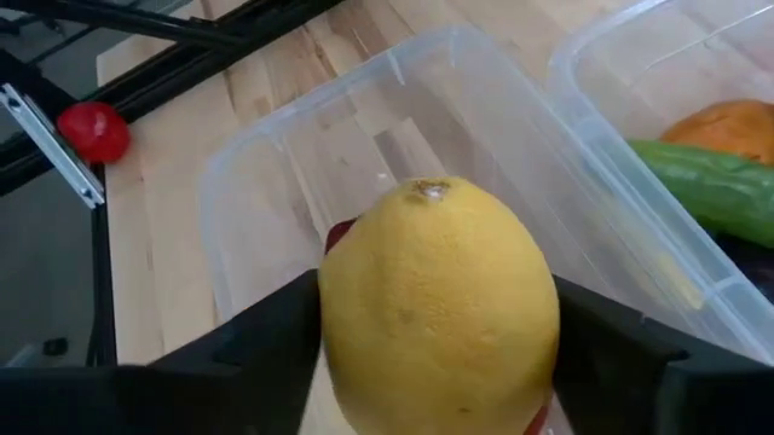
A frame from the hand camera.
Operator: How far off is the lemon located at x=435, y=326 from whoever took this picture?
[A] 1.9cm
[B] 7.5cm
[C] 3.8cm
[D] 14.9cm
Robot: [B] 7.5cm
